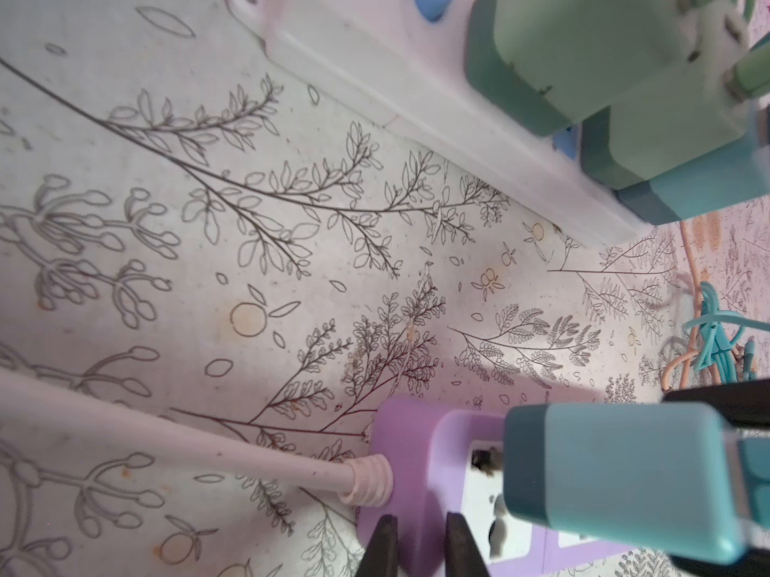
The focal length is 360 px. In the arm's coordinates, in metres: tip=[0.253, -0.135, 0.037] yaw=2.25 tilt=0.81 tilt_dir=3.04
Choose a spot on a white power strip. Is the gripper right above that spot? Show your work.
White power strip: at (358, 42)
Spot straight below the gripper: (426, 526)
Gap right in the picture ≈ -0.022 m
Gap up in the picture ≈ 0.115 m
Picture right, in the arm's axes = (cos(yaw), sin(yaw)) = (cos(2.25), sin(2.25)) = (-0.628, 0.778)
Picture up, in the arm's axes = (-sin(yaw), cos(yaw)) = (-0.778, -0.628)
Move = gap right · picture right + gap up · picture up = -0.022 · (-0.628, 0.778) + 0.115 · (-0.778, -0.628) = (-0.076, -0.089) m
New position = tip + move = (0.253, -0.135) + (-0.076, -0.089) = (0.177, -0.224) m
Length of the move = √((-0.076)² + (-0.089)²) = 0.117 m
Lined up (within 0.02 m)? 0.117 ≥ 0.02, so no
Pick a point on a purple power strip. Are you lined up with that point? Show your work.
Purple power strip: at (422, 433)
Spot straight below the gripper: (426, 526)
Gap right in the picture ≈ -0.002 m
Gap up in the picture ≈ 0.022 m
Picture right, in the arm's axes = (cos(yaw), sin(yaw)) = (cos(2.25), sin(2.25)) = (-0.628, 0.778)
Picture up, in the arm's axes = (-sin(yaw), cos(yaw)) = (-0.778, -0.628)
Move = gap right · picture right + gap up · picture up = -0.002 · (-0.628, 0.778) + 0.022 · (-0.778, -0.628) = (-0.016, -0.015) m
New position = tip + move = (0.253, -0.135) + (-0.016, -0.015) = (0.237, -0.150) m
Length of the move = √((-0.016)² + (-0.015)²) = 0.022 m
Lined up (within 0.02 m)? 0.022 ≥ 0.02, so no
